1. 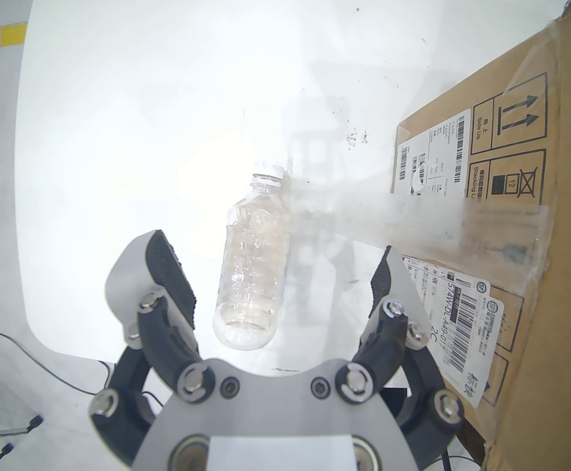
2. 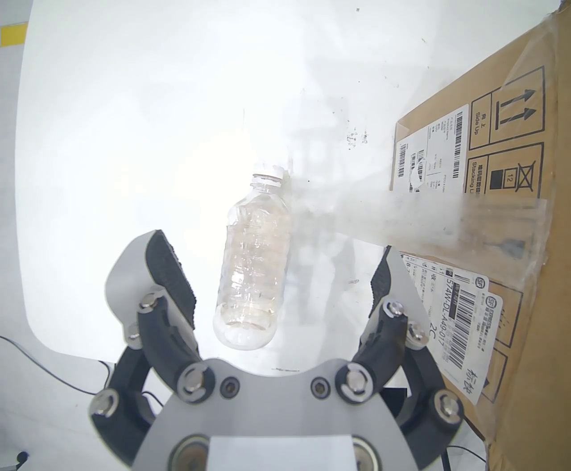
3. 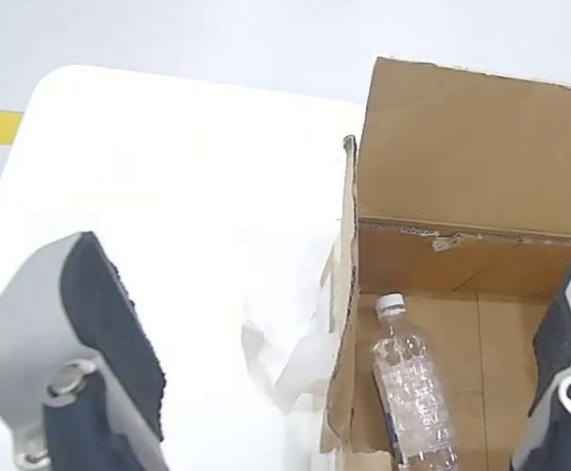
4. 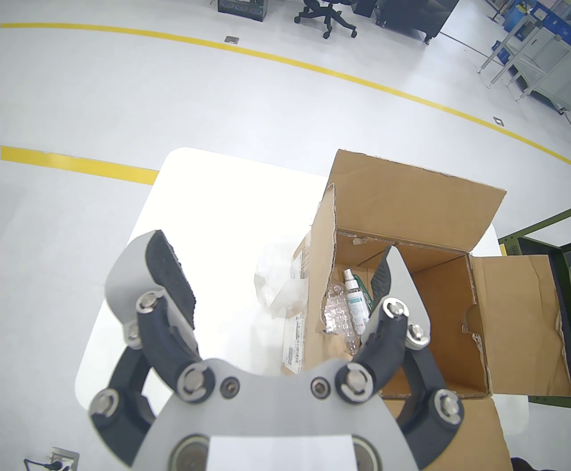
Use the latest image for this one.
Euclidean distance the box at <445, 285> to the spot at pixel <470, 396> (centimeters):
19.2
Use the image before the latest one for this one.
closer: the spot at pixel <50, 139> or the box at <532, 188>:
box at <532, 188>
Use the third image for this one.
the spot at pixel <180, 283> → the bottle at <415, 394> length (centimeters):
26.2
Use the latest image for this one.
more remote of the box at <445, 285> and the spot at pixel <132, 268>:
box at <445, 285>
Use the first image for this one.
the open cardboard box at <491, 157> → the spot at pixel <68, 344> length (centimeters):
47.6
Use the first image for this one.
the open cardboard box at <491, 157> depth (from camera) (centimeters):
11.5
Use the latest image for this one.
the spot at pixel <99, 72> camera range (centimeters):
139.7
